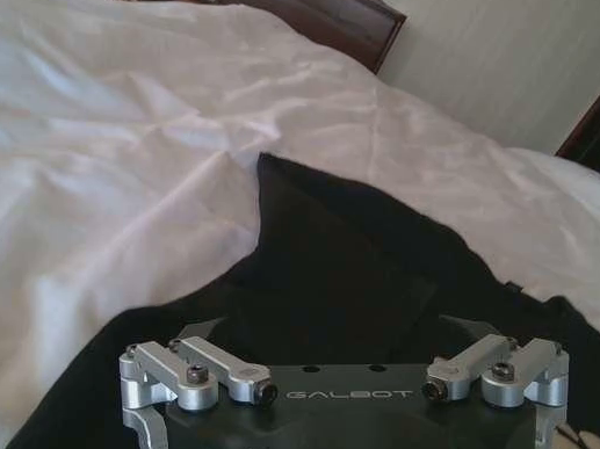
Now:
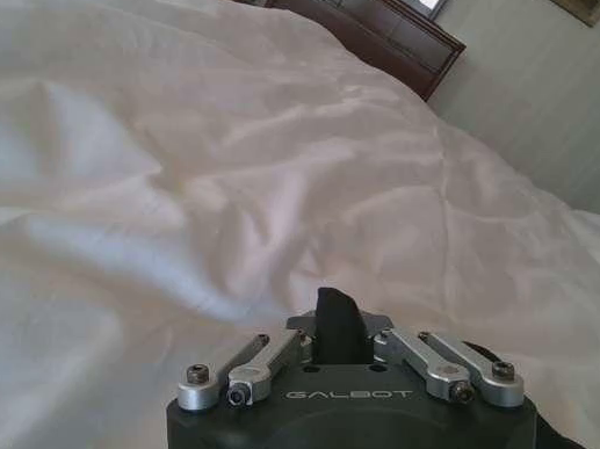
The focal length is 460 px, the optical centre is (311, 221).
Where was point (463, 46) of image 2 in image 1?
[404, 17]
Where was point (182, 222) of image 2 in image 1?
[218, 130]
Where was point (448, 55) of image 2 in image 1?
[392, 26]
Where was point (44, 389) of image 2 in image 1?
[190, 175]
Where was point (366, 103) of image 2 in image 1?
[314, 74]
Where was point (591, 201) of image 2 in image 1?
[537, 143]
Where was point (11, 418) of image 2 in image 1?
[184, 181]
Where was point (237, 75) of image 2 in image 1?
[219, 61]
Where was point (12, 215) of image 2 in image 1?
[150, 126]
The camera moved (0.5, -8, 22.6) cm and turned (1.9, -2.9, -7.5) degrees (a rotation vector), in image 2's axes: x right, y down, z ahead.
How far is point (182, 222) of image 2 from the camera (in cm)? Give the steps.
In image 1: (218, 130)
Lens distortion: small
Corrected for the turn = (218, 130) rotated by (-1.9, 2.9, 7.5) degrees = (254, 137)
Disparity in y = 137 - 222 = -85 px
Pixels from centre = 137 - 221 = -84 px
Depth = (focal length · move down - pixels from centre · move ahead) / disparity = (460 · (-8) - (-84) · 22.6) / (-85) = (-3680 - (-1898.4)) / (-85) = -1781.6 / (-85) = 21.0 cm
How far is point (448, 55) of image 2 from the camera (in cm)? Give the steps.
In image 1: (392, 26)
Lens distortion: small
Corrected for the turn = (392, 26) rotated by (-1.9, 2.9, 7.5) degrees = (439, 55)
Disparity in x = 439 - 448 = -9 px, too small to triangulate
Estimated depth ≈ 262.8 cm
